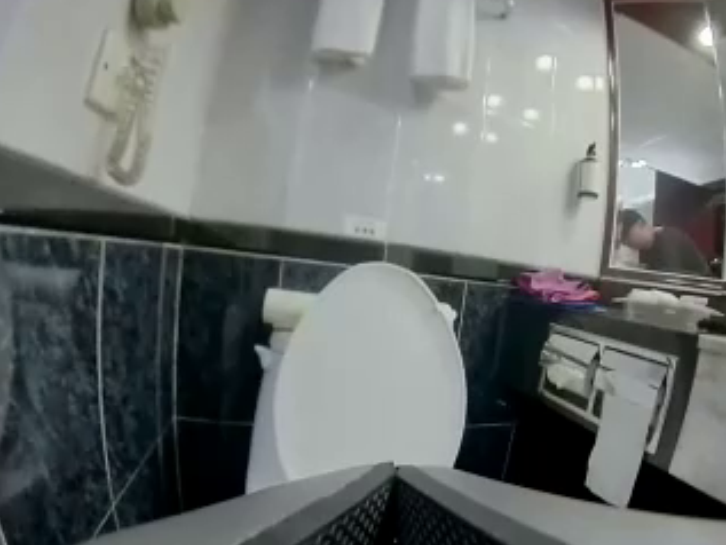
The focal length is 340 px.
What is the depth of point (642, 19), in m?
0.946
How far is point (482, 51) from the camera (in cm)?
84.8
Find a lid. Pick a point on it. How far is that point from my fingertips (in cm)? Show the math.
Where the fingertips would meet: at (422, 451), depth: about 11.0 cm
Lid: at (372, 378), depth: about 61.9 cm
Forward = object depth - fingertip depth = 61.9 - 11.0 = 50.9 cm
Right of the fingertips: about -5.6 cm
Down from the fingertips: about 10.6 cm
Total distance = sqrt(forward^2 + right^2 + down^2) = sqrt(50.9^2 + (-5.6)^2 + 10.6^2) = 52.3 cm
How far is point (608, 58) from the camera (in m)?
0.976
